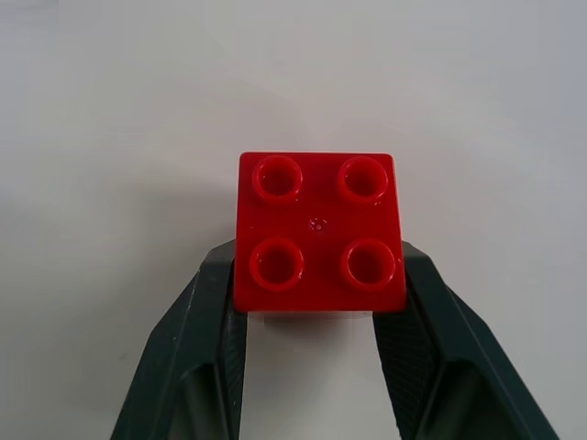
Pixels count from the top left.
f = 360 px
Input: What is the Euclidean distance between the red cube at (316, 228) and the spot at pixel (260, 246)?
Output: About 12 millimeters apart.
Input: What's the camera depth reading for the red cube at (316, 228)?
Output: 72 millimeters, roughly.
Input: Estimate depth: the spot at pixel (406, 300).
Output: Looks like 69 millimeters.
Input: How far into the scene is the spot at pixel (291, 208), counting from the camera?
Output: Its depth is about 74 millimeters.
